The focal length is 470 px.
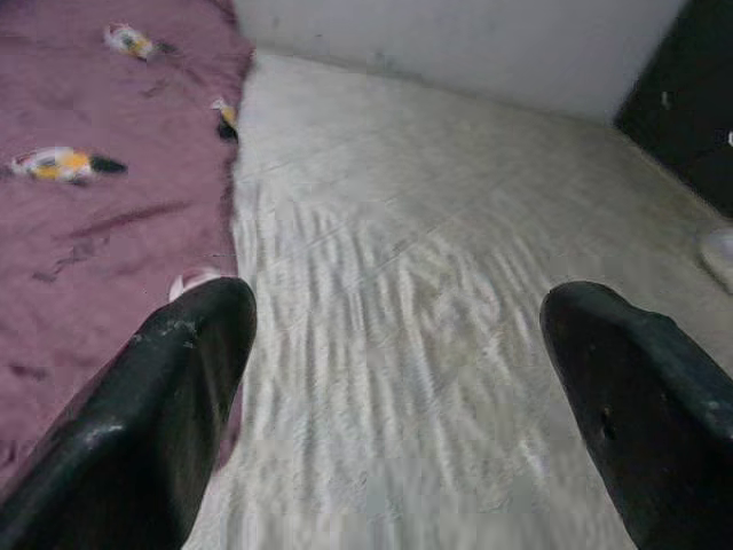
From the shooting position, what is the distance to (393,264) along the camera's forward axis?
2.280 feet

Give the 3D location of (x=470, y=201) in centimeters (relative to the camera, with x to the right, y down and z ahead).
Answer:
(19.3, -14.3, 90.6)

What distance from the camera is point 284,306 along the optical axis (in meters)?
0.57

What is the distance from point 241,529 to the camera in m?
0.38

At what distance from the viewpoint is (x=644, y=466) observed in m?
0.07

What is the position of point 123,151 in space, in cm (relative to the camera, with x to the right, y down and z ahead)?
(-37.4, -18.6, 70.0)

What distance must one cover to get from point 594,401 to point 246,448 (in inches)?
15.91

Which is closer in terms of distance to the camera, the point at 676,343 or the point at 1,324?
the point at 676,343

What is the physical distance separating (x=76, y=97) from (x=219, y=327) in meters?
0.89

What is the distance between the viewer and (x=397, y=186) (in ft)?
2.87

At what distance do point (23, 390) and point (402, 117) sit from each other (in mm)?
980

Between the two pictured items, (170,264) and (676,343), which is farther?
(170,264)

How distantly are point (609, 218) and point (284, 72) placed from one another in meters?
0.85

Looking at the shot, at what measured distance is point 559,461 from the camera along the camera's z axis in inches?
19.88

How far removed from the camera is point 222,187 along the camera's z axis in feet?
2.29

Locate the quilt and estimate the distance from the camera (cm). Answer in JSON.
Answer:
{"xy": [92, 172], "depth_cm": 64.2}

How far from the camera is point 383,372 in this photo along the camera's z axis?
53.6 cm

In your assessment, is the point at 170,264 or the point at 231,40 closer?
the point at 170,264
